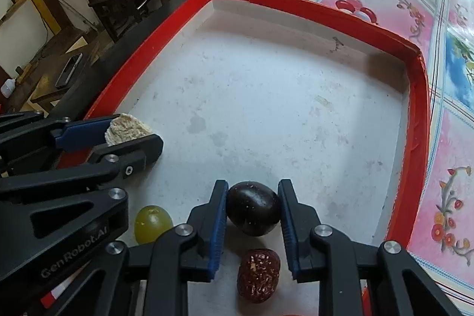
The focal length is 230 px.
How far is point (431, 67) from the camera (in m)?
0.169
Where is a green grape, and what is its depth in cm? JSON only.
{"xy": [152, 224], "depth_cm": 10.5}
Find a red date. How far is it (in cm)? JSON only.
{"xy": [259, 274], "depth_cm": 9.3}
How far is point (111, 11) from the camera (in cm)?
116.2
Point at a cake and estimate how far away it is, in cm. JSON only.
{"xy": [127, 128], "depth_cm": 13.2}
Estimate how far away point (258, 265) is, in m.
0.095
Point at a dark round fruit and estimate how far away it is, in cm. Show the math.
Position in the image: (253, 208)
Edges: (229, 187), (275, 226)
Span in the image = √((275 − 229)² + (226 − 187)²) = 60 px
True span ≈ 2.9 cm
Distance = focal length × true span / span in the image = 230 × 2.9 / 60 = 11.1 cm
